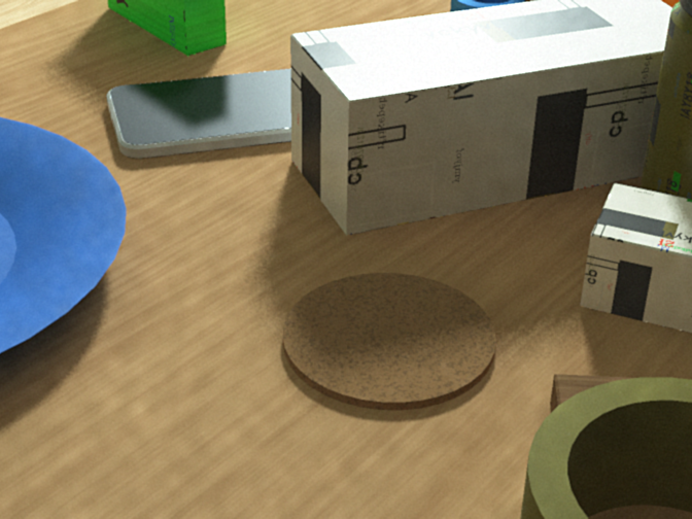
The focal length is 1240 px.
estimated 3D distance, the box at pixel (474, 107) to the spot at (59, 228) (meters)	0.194
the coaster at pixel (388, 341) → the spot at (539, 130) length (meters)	0.145
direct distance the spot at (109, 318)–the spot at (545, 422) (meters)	0.205
